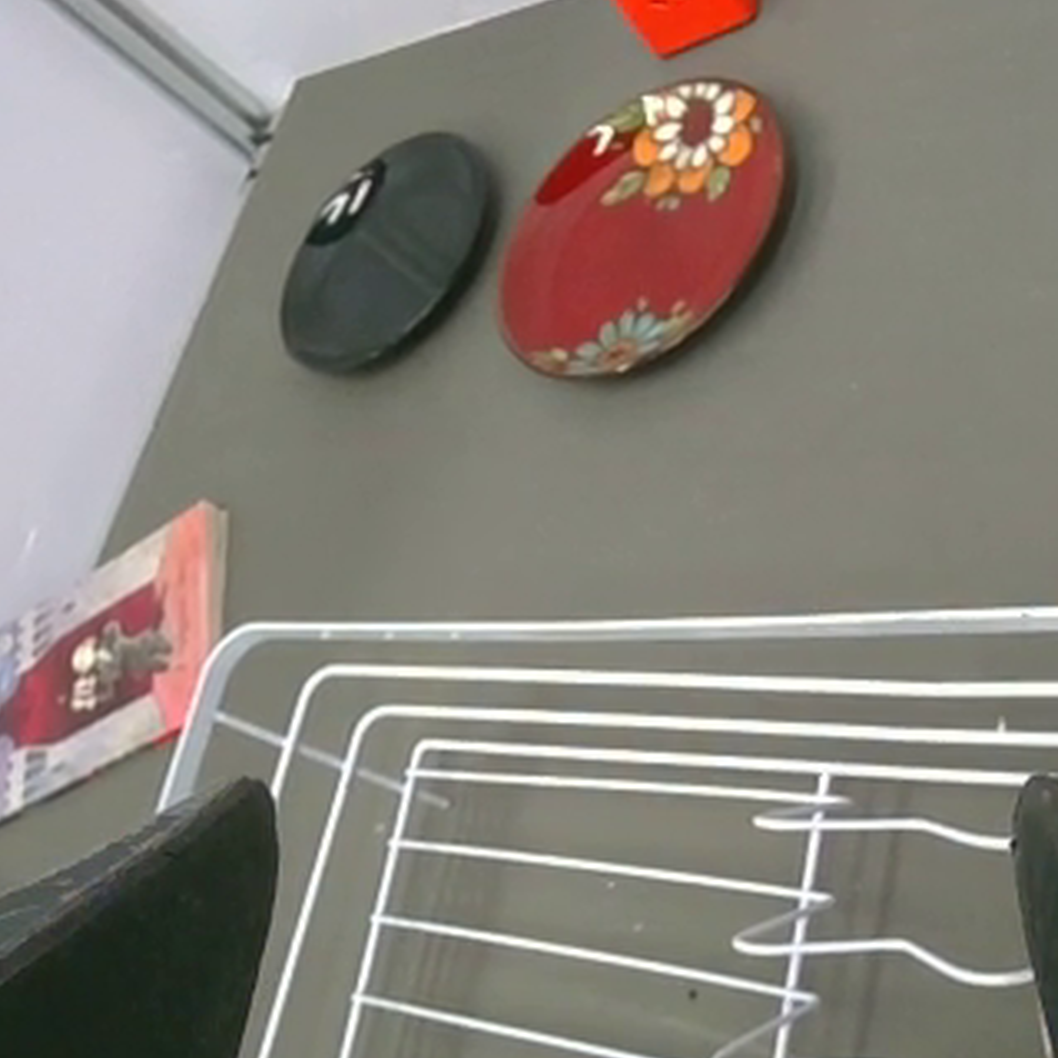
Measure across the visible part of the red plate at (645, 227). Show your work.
Real span ~ 15.9 cm
Edges: (518, 355), (769, 104)
Apparent span = sqrt((769 - 518)**2 + (355 - 104)**2) = 355 px
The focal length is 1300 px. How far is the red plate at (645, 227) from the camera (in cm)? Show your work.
Depth = focal length * real span / apparent span = 1300 * 15.9 / 355 = 58.2 cm
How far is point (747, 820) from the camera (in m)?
0.459
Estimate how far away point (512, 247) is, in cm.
63.9
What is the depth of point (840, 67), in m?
0.579
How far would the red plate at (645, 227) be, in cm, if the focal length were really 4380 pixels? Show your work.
Depth = focal length * real span / apparent span = 4380 * 15.9 / 355 = 196.2 cm
